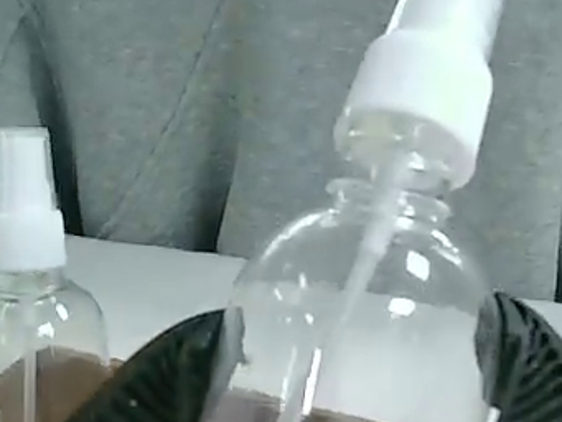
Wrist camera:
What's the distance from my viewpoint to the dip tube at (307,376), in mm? Approximately 108 millimeters.
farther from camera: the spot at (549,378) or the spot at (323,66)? The spot at (323,66).
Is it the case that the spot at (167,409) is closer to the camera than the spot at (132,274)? Yes.
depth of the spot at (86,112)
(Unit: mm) Approximately 495 millimeters.
